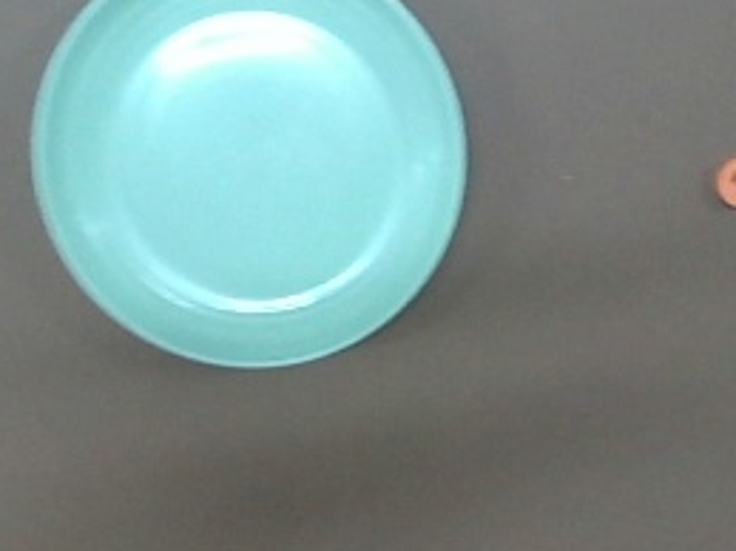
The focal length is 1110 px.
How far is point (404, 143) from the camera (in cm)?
52.6
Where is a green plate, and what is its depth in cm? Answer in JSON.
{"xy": [251, 157], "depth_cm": 52.7}
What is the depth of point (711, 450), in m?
0.58
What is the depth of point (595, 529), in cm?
58.3
